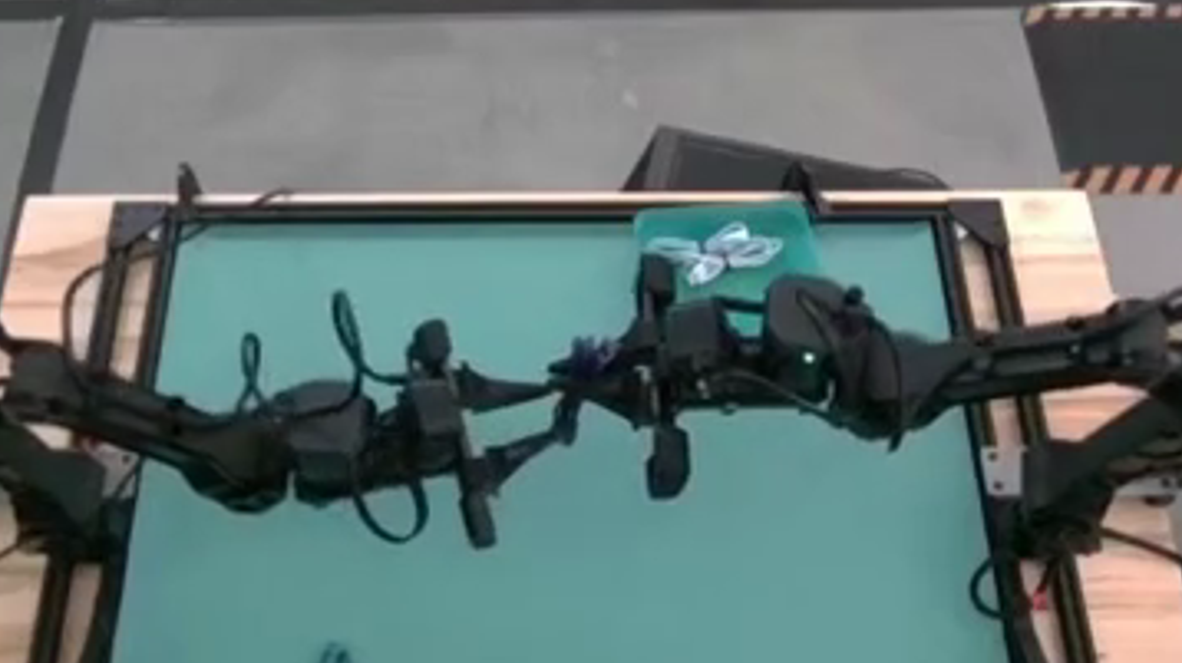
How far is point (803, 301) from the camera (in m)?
0.725
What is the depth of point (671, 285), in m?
0.801
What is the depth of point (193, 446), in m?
0.783
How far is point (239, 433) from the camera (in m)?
0.815
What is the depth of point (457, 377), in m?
0.863
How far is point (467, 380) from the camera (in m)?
0.848
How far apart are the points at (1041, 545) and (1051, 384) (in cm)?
28.0
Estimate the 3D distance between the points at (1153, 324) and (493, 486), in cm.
47.9
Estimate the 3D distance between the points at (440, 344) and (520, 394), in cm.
7.6
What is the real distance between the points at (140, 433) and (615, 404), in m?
0.348
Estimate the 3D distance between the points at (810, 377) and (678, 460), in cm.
11.4
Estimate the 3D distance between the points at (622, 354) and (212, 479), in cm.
32.6
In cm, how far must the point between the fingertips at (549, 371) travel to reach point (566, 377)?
1.5
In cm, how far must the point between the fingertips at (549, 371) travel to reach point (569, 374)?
1.7
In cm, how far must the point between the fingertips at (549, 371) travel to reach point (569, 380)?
1.7
